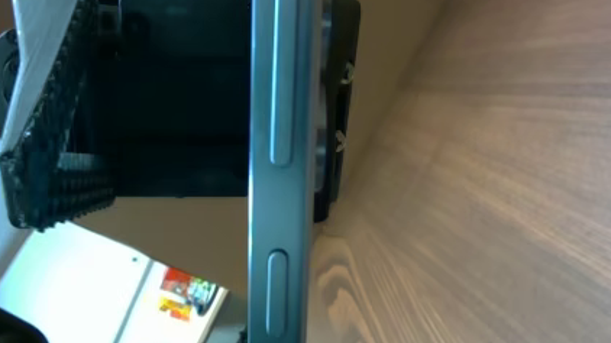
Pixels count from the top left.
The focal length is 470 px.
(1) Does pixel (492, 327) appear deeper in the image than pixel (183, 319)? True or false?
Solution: false
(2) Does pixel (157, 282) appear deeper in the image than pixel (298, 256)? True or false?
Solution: true
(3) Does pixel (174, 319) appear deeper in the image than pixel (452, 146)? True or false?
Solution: true
